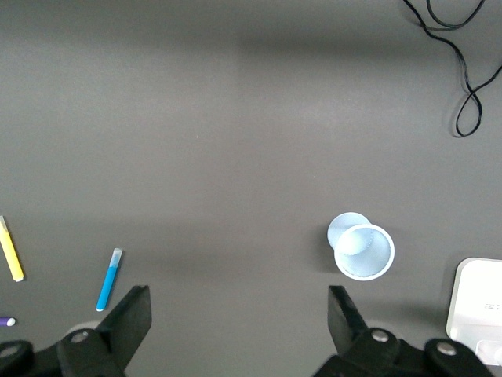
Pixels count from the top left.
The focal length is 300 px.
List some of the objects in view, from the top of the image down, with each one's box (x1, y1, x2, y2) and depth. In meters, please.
1. yellow marker: [0, 216, 24, 282], 0.583 m
2. blue marker: [96, 248, 122, 311], 0.581 m

